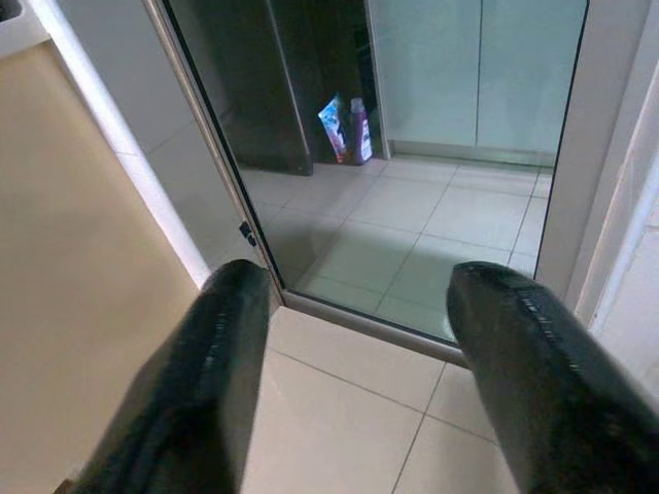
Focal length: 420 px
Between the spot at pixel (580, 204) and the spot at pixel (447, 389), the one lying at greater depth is the spot at pixel (447, 389).
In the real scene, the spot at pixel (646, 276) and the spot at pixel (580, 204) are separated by 124 mm, point to point.
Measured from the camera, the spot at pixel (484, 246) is 1067 mm away.
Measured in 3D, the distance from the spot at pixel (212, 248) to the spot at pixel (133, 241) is 157 mm.
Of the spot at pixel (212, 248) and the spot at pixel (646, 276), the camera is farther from the spot at pixel (212, 248).
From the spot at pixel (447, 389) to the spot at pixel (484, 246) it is 397 mm.
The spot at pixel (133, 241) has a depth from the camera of 834 mm.
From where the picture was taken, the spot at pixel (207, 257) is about 885 mm away.
